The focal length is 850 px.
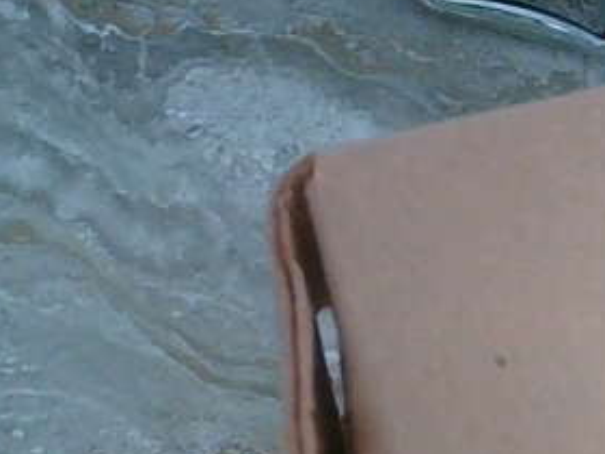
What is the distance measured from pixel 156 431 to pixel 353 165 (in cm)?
19.0

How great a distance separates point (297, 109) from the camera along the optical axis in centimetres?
28.3

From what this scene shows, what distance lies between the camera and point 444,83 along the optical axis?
12.03 inches

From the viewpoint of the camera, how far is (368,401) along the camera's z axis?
0.059 meters

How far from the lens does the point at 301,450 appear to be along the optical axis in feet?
0.210

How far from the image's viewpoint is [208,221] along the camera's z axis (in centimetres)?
26.3

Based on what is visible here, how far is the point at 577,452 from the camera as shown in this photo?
5.3 centimetres

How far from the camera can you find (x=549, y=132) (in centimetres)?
6.7

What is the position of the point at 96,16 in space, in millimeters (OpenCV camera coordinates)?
(-61, -63, 267)

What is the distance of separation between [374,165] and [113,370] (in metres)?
0.190

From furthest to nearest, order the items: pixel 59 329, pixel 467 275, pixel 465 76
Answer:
1. pixel 465 76
2. pixel 59 329
3. pixel 467 275

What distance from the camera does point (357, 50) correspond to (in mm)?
296

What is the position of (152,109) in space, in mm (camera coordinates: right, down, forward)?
(-45, -35, 266)

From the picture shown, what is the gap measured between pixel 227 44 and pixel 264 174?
0.143 ft

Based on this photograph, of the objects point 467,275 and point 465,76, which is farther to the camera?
point 465,76

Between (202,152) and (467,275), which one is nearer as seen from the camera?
(467,275)

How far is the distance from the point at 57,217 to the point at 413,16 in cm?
14.4

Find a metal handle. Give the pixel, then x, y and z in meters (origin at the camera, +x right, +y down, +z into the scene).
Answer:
[536, 20], at (0.087, -0.076, 0.315)
